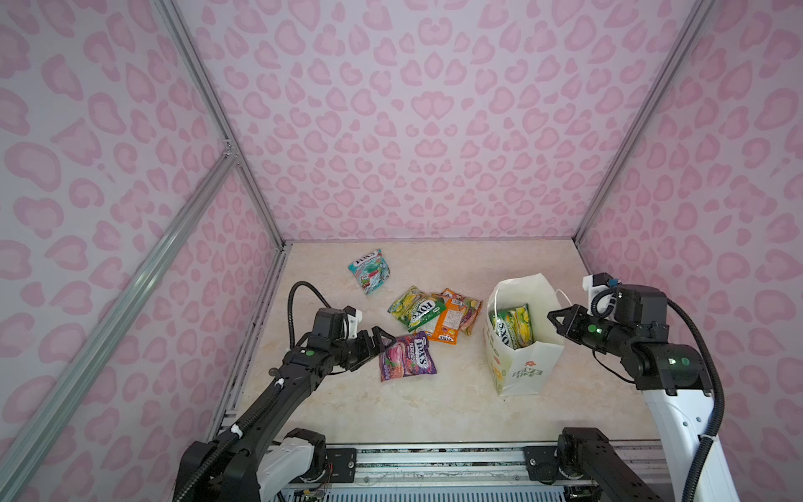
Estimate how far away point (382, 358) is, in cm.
90.3
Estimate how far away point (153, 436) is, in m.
0.67
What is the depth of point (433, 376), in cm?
88.5
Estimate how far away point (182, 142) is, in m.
0.78
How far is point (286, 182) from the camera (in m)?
1.06
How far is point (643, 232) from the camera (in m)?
0.95
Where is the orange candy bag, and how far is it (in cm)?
(459, 313), 96.4 cm
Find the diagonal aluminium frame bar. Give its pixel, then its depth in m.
(165, 240), 0.681 m
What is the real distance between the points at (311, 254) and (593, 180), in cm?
104.3
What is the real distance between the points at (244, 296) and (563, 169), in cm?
114.0
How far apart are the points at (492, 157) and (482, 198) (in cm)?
15.9
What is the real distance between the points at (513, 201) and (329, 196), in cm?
66.2
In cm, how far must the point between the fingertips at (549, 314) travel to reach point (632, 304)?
20.6
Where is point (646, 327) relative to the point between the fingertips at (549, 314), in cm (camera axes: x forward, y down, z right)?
-21.3, -1.3, 5.7
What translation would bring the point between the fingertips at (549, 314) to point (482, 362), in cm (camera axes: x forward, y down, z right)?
21.5, 17.1, -10.3
